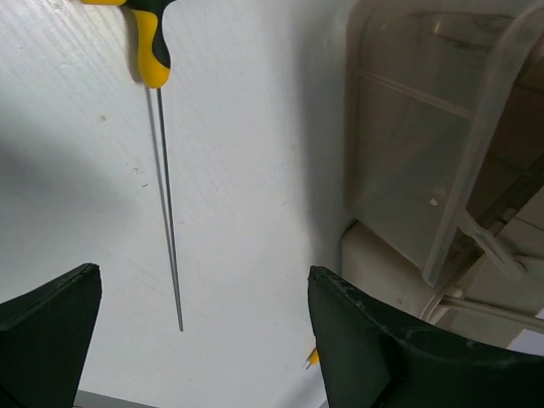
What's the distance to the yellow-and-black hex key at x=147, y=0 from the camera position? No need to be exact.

15 centimetres

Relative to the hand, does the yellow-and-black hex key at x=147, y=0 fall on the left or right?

left

